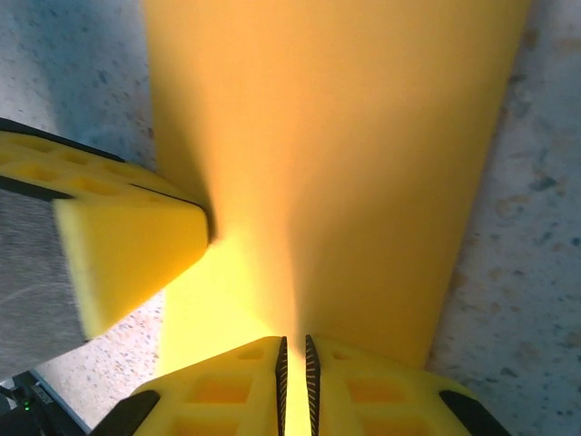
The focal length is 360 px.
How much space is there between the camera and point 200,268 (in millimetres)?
117

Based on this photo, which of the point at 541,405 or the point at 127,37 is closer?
the point at 541,405

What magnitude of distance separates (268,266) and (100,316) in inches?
1.64

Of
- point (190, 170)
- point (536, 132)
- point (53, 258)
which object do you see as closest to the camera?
point (536, 132)

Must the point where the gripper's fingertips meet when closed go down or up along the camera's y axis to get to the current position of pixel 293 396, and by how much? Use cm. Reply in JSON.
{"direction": "down", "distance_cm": 1.7}

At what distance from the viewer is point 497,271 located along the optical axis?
0.202ft

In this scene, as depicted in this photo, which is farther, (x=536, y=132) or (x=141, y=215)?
(x=141, y=215)

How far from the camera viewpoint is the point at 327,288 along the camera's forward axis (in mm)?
84

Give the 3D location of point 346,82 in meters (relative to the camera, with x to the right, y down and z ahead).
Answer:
(0.010, -0.026, 0.066)

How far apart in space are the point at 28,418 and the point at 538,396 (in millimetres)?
449

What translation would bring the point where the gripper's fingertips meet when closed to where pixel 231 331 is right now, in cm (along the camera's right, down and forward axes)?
(-2.1, 0.1, 2.3)

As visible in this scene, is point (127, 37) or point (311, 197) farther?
point (127, 37)

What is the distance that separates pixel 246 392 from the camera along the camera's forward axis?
0.066 meters

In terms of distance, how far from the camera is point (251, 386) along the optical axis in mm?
65

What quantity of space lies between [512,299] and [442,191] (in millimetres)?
22

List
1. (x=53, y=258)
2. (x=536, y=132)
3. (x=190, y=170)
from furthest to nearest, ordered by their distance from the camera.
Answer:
(x=190, y=170), (x=53, y=258), (x=536, y=132)

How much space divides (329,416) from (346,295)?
0.097ft

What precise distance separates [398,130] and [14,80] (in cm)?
18.9

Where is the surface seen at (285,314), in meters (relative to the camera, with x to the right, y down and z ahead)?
(-0.002, 0.025, 0.097)

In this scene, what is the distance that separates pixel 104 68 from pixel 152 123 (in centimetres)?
2.9

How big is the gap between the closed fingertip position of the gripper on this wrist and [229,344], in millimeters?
36

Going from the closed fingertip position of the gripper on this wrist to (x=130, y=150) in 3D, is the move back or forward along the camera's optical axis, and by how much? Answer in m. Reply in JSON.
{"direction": "forward", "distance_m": 0.030}

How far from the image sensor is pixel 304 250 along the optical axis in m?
0.085

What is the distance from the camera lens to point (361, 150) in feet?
0.225

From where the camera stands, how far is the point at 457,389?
0.064 m

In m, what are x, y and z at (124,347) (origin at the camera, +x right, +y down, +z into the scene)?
(-0.088, 0.066, 0.186)

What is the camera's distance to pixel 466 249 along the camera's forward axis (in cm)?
6.4
